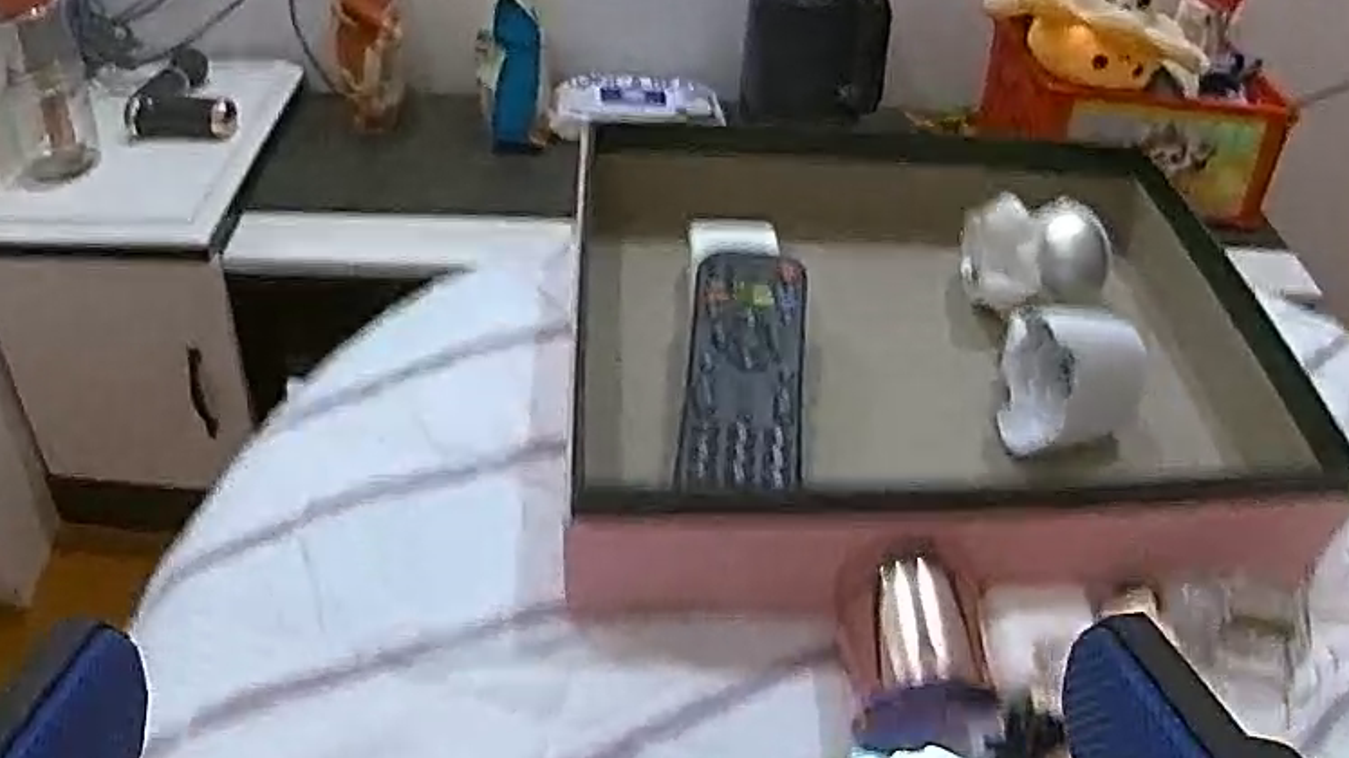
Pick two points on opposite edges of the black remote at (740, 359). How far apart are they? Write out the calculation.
Physical size ≈ 4.4 cm
Endpoints: (686, 358), (805, 362)
Apparent size = √((805 − 686)² + (362 − 358)²) = 119 px
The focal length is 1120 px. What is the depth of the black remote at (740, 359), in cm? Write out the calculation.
Depth = focal length × physical size ÷ apparent size = 1120 × 4.4 ÷ 119 = 41.4 cm
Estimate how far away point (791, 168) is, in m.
0.513
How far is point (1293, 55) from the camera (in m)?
1.260
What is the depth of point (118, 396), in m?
1.152
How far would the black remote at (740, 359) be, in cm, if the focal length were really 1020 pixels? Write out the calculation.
Depth = focal length × physical size ÷ apparent size = 1020 × 4.4 ÷ 119 = 37.7 cm
